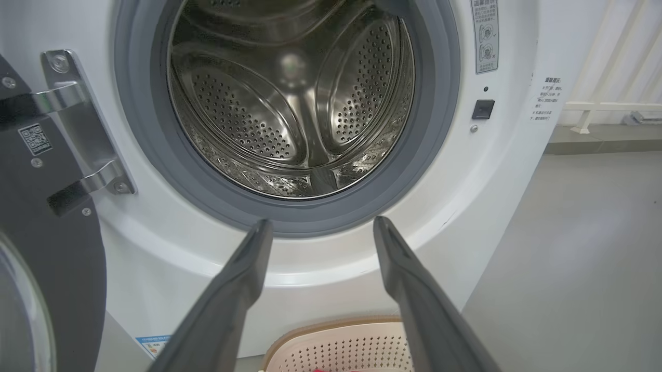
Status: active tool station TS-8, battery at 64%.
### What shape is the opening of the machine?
Round.

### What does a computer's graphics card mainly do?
It renders the images and video that are shown on a screen.

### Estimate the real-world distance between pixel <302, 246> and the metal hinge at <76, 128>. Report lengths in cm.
28.1 centimetres or so.

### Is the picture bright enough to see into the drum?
Yes, it's well lit.

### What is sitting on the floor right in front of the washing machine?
A light-coloured basket with small holes is in front of the washing machine.

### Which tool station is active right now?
The active tool station is TS-8.

